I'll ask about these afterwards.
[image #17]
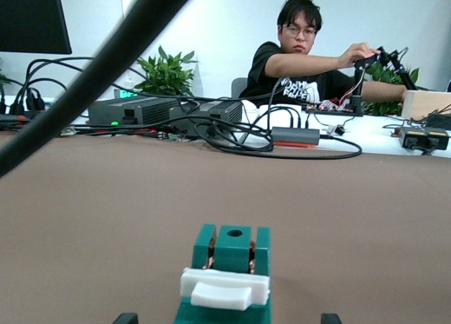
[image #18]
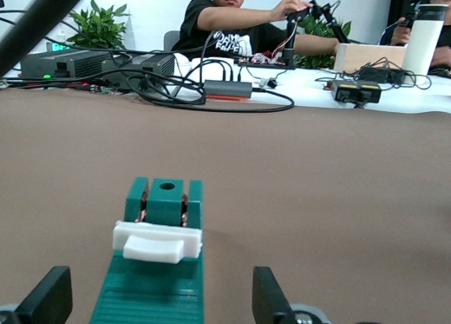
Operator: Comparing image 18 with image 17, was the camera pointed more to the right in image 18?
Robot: yes
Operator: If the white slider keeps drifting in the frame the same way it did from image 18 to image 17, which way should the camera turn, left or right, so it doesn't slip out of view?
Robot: right
